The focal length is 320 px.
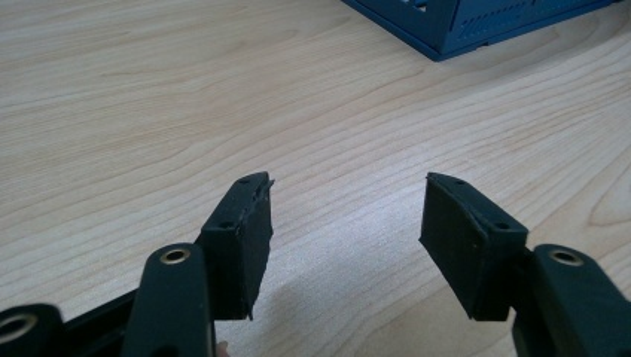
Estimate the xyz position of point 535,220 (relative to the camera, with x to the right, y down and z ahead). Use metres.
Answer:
(0.094, 0.018, 0.138)

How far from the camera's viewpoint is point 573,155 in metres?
0.16

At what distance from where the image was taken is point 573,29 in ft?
0.83

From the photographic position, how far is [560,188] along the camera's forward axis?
0.15 metres

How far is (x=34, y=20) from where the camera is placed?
0.857ft

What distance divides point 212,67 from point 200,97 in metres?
0.03

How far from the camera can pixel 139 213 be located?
0.458 feet

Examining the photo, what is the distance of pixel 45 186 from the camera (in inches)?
5.86

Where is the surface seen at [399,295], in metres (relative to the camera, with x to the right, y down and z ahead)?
(0.030, 0.042, 0.117)

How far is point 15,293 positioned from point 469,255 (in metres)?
0.15

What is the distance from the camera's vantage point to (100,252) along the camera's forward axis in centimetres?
12.7

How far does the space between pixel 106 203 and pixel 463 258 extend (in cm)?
14.5

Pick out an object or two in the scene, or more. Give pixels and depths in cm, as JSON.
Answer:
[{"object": "blue rack", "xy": [476, 26], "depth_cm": 21.7}]

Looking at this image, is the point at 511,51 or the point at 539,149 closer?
the point at 539,149

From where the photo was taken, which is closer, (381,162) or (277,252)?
(277,252)

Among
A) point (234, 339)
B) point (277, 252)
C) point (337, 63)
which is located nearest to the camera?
point (234, 339)

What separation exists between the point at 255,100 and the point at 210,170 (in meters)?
0.06

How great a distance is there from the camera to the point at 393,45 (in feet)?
0.77
